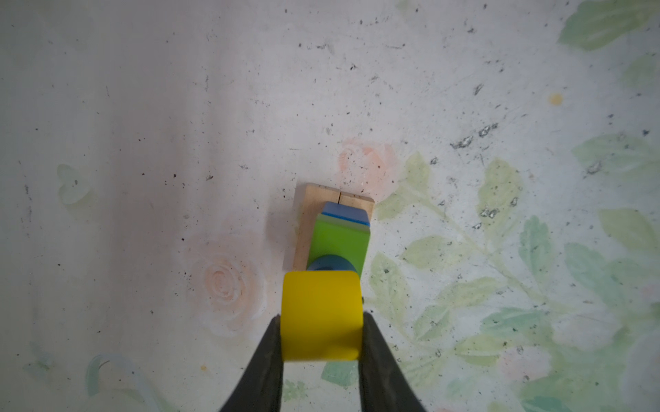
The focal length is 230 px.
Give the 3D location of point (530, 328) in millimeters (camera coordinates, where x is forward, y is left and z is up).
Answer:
(178, -161, -94)

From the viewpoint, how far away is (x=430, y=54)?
0.155m

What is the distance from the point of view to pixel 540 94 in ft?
0.499

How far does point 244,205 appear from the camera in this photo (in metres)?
0.189

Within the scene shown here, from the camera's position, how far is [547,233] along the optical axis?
16.6cm

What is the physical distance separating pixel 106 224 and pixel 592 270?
39.0 cm

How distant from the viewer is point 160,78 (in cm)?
17.9

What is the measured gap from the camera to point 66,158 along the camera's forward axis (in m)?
0.201

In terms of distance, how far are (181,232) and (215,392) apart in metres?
0.152

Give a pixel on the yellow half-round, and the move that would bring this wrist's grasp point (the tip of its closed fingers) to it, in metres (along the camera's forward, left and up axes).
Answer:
(321, 316), offset (-0.011, -0.001, 0.011)

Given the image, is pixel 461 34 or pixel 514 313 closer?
pixel 461 34

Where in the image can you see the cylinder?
[330,263]

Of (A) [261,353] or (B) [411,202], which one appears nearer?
(A) [261,353]

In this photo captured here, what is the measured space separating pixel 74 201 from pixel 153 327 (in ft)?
0.421

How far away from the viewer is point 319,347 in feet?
0.272

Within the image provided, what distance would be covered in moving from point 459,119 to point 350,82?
0.261ft

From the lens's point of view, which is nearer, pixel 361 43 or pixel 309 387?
pixel 361 43

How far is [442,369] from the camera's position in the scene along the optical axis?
19.2cm

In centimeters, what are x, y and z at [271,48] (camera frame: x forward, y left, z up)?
(16.6, 3.6, 10.1)
